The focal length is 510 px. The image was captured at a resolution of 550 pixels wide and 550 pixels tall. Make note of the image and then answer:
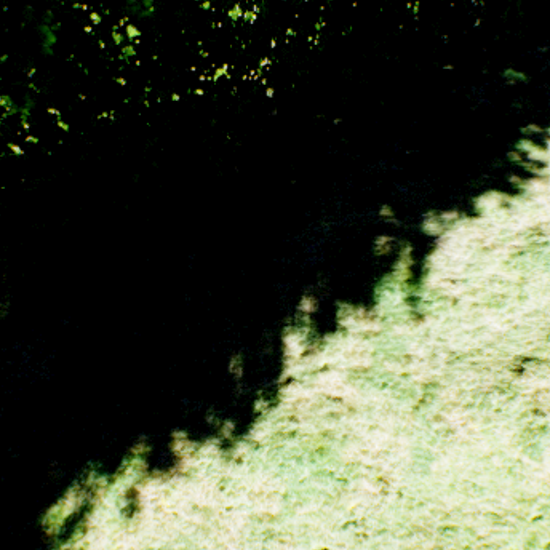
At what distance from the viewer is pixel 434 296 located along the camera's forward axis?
4035mm

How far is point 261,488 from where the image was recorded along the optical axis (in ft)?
10.3

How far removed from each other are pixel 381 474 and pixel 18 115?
3.46m

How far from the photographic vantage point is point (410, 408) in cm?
354

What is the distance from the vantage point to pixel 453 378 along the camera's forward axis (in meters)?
3.66

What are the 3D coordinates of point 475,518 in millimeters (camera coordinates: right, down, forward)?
(1136, 1383, 3038)

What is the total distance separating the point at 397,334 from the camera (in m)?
3.90

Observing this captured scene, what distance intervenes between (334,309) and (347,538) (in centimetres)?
161

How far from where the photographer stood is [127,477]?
10.3 ft

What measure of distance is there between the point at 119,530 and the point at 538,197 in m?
4.25

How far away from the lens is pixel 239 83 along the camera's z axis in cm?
474

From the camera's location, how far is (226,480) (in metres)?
3.16

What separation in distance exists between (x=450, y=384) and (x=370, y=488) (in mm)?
948

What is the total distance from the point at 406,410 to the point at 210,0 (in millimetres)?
4679

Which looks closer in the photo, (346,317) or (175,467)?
(175,467)

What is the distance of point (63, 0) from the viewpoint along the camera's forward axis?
3365mm

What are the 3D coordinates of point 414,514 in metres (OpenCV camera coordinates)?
(0.80, 1.38, 3.07)

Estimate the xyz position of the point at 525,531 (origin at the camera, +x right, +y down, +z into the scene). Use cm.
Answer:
(138, 142, 298)

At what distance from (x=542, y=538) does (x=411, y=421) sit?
2.99 ft
